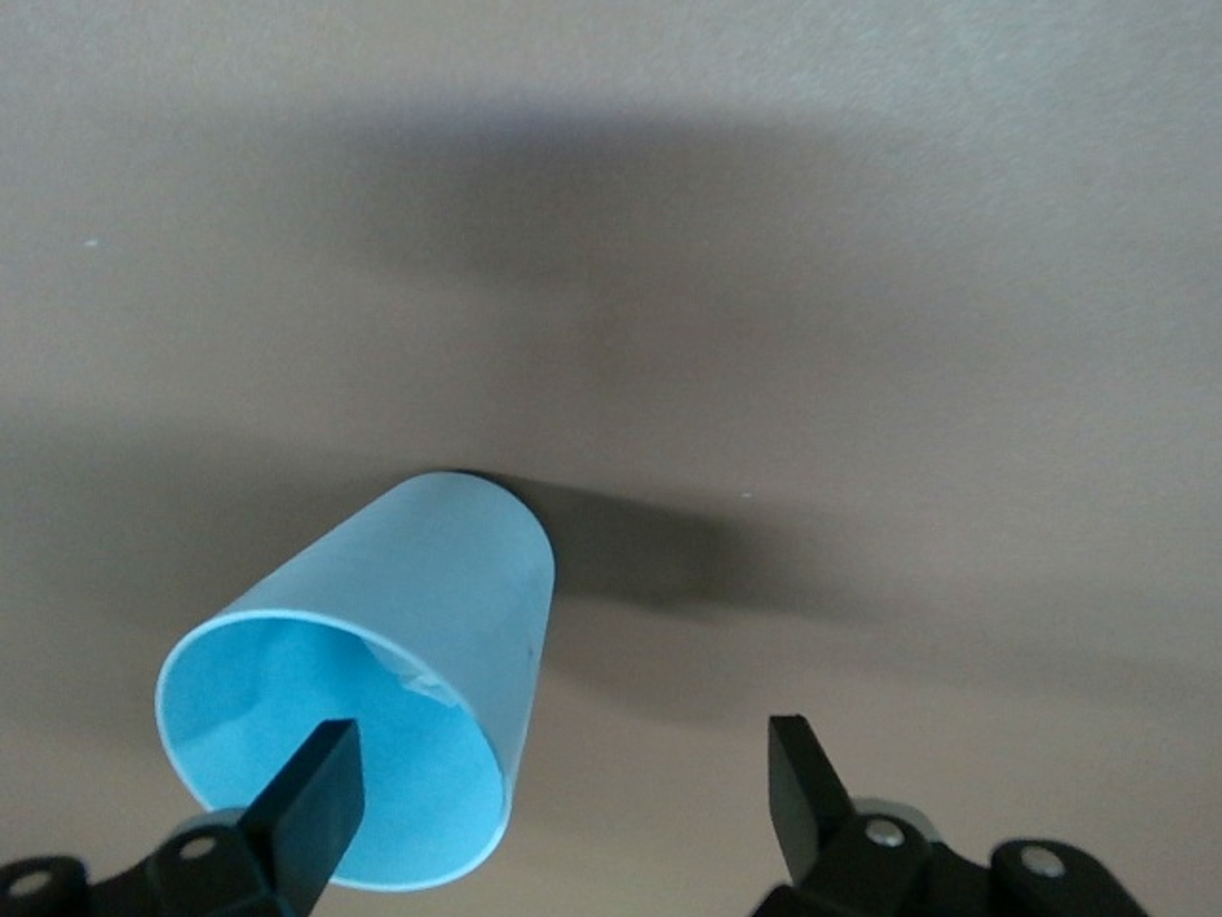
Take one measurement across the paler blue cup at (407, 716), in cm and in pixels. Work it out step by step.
Physical size ≈ 7.4 cm
Edge pixels: (292, 558), (497, 839)
Size in pixels = √((497 - 292)² + (839 - 558)²) = 348 px
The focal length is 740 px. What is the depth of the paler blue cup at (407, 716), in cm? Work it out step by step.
Depth = focal length × physical size / size in pixels = 740 × 7.4 / 348 = 15.7 cm
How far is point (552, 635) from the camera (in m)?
0.233
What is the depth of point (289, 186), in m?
0.187
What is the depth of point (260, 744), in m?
0.179
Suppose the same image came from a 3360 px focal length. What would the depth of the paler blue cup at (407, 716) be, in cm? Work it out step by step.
Depth = focal length × physical size / size in pixels = 3360 × 7.4 / 348 = 71.4 cm
